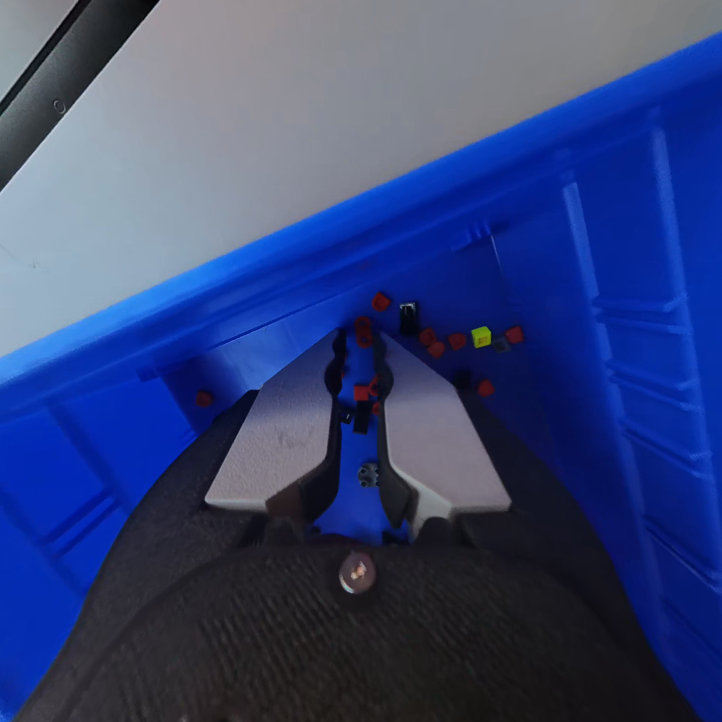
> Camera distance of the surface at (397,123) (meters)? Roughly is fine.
0.13 m
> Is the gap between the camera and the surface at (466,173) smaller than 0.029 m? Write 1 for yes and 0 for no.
0
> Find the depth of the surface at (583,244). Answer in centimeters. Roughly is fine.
10 cm
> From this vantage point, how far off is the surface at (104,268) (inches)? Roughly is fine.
6 in
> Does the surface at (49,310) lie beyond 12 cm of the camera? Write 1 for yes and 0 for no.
1
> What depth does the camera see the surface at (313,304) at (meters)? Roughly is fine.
0.15 m
